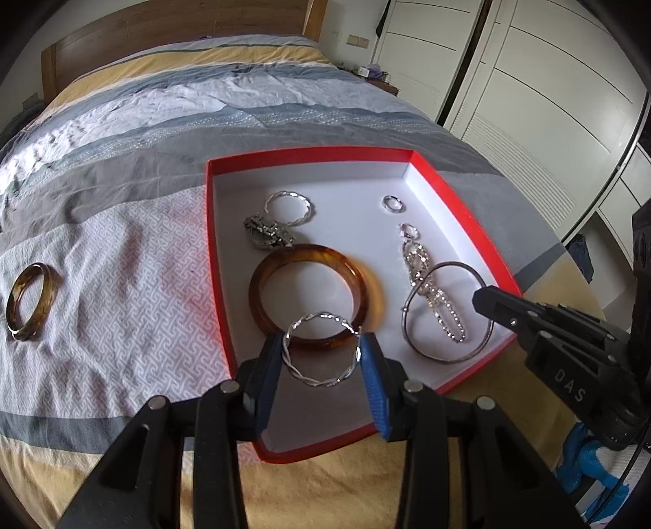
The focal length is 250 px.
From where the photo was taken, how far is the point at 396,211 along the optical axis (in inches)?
8.81

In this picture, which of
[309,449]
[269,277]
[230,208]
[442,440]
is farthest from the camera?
[230,208]

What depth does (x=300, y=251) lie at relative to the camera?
0.567ft

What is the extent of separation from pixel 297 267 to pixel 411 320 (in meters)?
0.088

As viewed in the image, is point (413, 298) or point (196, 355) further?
point (413, 298)

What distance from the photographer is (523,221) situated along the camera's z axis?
304mm

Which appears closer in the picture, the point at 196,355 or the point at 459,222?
the point at 196,355

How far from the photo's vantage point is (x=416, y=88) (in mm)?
1156

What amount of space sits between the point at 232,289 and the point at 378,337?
0.098m

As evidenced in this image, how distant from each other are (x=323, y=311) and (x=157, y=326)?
0.109 meters

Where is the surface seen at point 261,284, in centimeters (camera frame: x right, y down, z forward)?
(-3.8, 0.6, 15.6)

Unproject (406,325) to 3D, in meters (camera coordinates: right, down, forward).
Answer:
(0.058, 0.035, 0.163)

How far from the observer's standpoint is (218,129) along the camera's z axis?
0.284 m

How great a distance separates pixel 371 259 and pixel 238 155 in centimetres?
13.4

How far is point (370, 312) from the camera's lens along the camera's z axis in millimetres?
164

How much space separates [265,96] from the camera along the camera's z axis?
1.338ft

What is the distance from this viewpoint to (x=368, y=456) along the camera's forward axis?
0.110 meters
